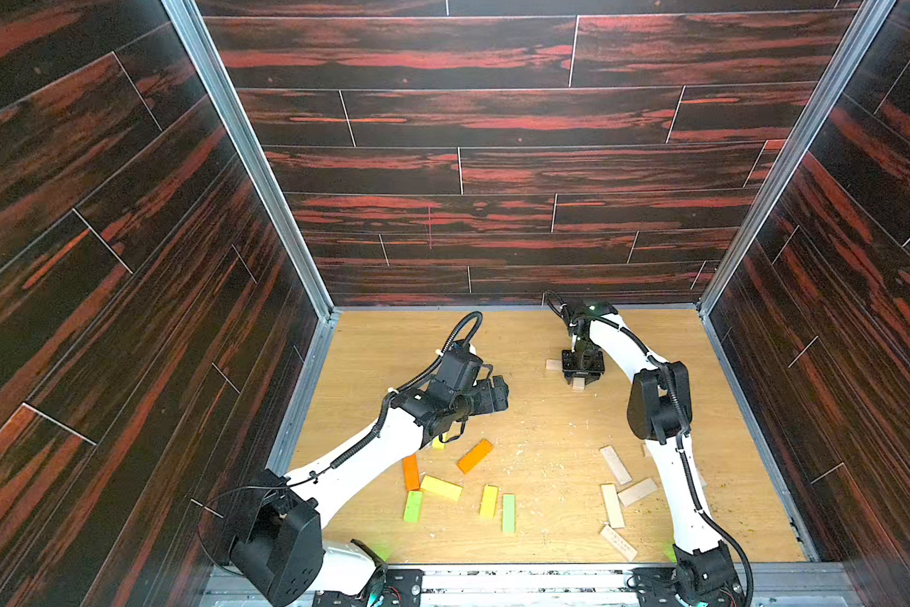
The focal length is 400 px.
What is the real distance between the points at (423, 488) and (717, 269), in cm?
99.1
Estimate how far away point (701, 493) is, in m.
0.67
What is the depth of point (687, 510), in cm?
66.7
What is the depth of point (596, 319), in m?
0.79
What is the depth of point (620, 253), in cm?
109.4
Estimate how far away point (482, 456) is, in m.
0.92
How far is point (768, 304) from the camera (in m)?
0.96
